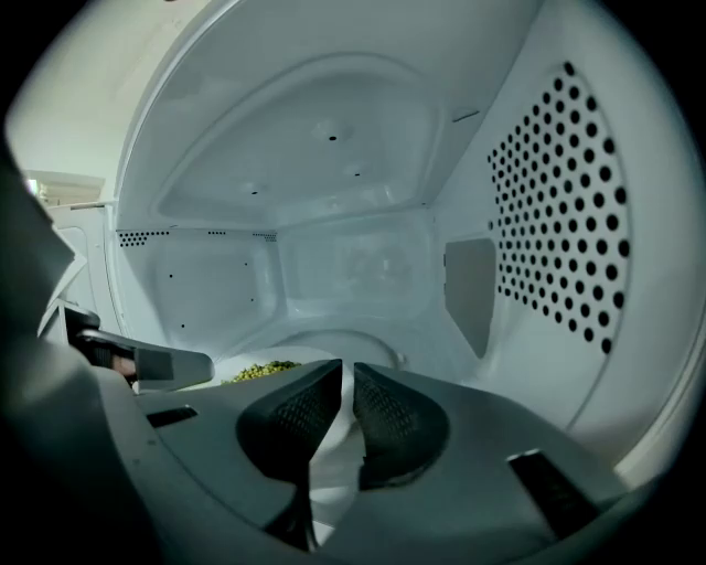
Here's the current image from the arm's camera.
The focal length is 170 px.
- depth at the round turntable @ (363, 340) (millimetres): 216
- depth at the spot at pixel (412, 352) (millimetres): 177
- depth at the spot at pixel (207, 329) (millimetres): 185
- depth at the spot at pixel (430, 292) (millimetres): 236
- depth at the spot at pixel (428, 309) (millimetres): 238
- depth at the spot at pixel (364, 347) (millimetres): 201
